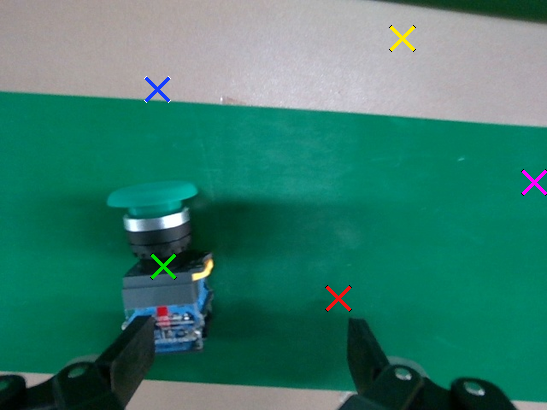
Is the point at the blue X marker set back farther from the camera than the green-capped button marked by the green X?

yep

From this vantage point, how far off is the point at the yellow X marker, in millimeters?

222 millimeters

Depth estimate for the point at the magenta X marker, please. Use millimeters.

164 millimeters

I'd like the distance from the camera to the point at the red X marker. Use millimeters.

171 millimeters

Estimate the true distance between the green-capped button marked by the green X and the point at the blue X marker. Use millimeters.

138 millimeters

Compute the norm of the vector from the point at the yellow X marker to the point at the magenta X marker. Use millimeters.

125 millimeters

